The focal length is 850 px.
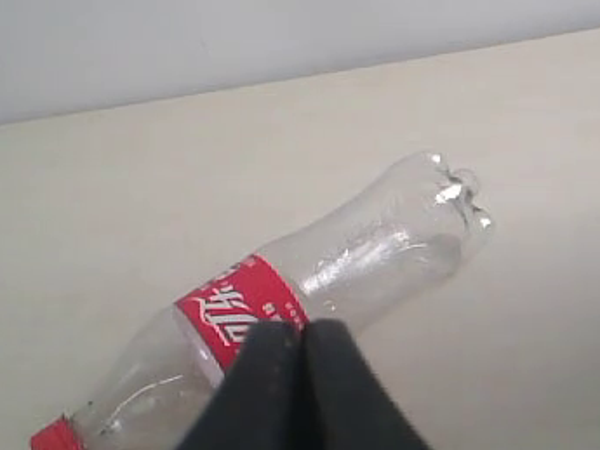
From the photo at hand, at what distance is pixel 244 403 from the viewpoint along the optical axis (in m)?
0.09

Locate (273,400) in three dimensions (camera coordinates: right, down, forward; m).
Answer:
(-0.003, 0.019, 0.094)

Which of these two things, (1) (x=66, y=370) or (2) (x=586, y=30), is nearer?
(1) (x=66, y=370)

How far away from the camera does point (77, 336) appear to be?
1.709 ft

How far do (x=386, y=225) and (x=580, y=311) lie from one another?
100 mm

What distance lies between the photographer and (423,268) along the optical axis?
1.485 feet

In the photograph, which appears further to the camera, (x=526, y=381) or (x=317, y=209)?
(x=317, y=209)

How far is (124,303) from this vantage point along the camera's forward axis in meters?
0.53

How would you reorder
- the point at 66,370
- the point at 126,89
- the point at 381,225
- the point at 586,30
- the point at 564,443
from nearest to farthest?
the point at 564,443 < the point at 381,225 < the point at 66,370 < the point at 586,30 < the point at 126,89

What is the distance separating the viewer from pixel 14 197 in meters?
0.70

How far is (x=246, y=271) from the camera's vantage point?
40.7 cm

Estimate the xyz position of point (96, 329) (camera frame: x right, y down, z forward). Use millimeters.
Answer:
(-122, 62, 520)

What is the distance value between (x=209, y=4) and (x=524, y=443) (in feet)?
1.51

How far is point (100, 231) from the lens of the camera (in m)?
0.61

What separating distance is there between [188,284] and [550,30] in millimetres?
336

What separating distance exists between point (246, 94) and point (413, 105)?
165 millimetres

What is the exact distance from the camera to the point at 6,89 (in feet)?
2.64

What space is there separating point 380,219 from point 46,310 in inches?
9.43

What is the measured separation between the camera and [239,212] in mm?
571

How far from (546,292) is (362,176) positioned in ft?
0.55

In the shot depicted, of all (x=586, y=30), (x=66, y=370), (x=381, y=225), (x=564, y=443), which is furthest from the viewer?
(x=586, y=30)

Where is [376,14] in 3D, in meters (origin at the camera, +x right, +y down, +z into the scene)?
(0.061, -0.166, 0.666)

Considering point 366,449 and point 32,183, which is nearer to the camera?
point 366,449
